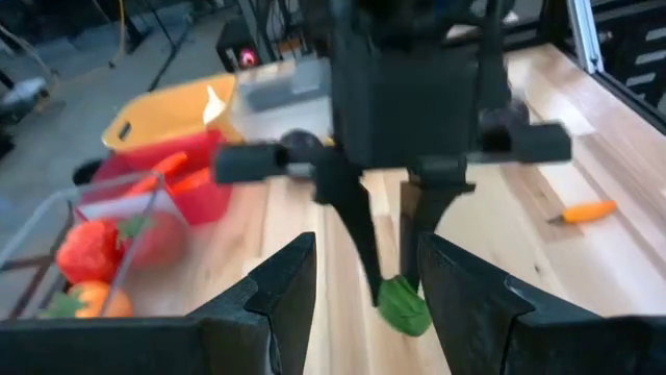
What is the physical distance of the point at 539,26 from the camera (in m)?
0.557

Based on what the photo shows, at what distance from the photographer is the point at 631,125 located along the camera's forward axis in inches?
15.63

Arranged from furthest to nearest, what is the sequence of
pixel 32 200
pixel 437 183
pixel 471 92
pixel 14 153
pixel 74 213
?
pixel 14 153
pixel 32 200
pixel 74 213
pixel 437 183
pixel 471 92

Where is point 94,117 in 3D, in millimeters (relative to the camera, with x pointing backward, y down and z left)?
(-2882, -637, 2091)

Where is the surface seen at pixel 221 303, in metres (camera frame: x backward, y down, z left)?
(-0.063, 0.021, 0.022)

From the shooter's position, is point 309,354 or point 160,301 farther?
point 160,301

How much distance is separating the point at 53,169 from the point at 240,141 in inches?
106.41

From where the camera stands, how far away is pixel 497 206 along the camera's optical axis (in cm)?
36.3

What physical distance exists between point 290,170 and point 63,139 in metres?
3.401

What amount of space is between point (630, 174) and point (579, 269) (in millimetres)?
138

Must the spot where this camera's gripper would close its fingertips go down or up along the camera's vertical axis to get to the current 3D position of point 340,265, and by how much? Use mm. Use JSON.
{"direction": "down", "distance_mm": 60}

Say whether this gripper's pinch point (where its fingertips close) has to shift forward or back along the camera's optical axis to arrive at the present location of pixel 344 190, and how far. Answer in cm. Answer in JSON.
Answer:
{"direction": "forward", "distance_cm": 6.3}

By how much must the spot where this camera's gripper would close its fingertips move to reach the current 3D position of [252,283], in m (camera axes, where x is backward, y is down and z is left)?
(0.038, 0.001, 0.028)

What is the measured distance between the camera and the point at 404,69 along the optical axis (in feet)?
0.387

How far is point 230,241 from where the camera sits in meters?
0.419

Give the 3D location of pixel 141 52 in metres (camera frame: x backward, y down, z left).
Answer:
(-3.789, -1.569, 2.215)

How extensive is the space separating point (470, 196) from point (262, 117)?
30.9cm

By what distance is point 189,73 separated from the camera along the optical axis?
9.881 feet

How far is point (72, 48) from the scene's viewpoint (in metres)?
4.255

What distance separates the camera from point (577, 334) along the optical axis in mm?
44

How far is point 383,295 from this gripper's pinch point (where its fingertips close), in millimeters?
92

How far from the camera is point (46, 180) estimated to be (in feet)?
7.671

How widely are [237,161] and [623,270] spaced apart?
0.332m

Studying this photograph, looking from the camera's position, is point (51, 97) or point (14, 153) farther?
point (51, 97)

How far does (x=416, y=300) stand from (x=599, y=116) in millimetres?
402

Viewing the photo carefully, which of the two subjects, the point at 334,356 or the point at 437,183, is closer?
the point at 437,183

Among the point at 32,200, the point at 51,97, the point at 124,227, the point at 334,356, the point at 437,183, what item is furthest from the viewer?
the point at 51,97
